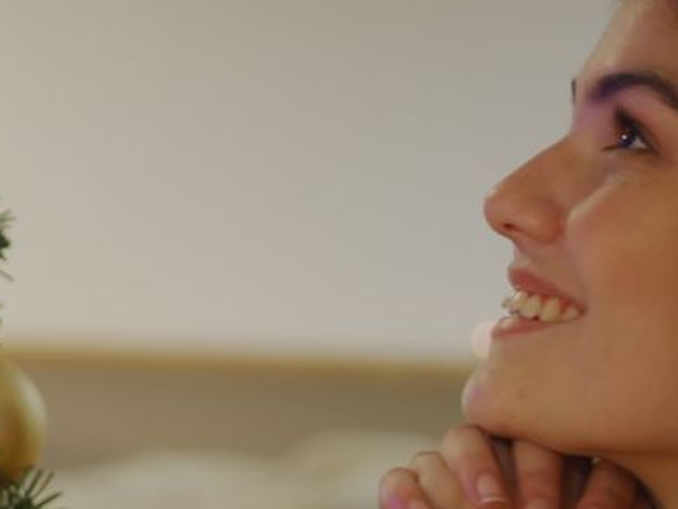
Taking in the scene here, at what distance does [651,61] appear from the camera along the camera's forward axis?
1001mm

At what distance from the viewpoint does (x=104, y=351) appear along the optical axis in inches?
76.2

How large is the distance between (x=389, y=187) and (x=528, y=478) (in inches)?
39.3

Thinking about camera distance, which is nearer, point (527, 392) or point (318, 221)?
point (527, 392)

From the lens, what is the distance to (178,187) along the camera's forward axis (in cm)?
197

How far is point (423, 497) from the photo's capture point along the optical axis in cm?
109

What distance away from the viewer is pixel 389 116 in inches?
79.5

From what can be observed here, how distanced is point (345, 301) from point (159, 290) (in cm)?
22

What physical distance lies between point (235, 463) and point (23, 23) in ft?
1.81

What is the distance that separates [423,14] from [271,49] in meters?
0.19

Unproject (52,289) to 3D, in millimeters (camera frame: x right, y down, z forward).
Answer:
(-331, 40, 1936)

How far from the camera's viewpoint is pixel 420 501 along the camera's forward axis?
42.4 inches

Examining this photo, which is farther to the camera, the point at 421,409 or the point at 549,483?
the point at 421,409

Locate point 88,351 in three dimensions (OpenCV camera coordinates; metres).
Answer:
(-0.29, 0.11, 1.93)

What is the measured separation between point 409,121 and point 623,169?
1.05 m

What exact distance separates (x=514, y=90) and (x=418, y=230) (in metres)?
0.20

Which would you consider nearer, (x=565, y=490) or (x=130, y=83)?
(x=565, y=490)

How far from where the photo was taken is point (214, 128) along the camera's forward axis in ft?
6.49

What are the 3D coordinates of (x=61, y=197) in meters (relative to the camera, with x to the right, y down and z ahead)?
(-0.32, -0.07, 1.93)

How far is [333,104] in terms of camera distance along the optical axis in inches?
79.1

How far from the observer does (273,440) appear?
203 centimetres
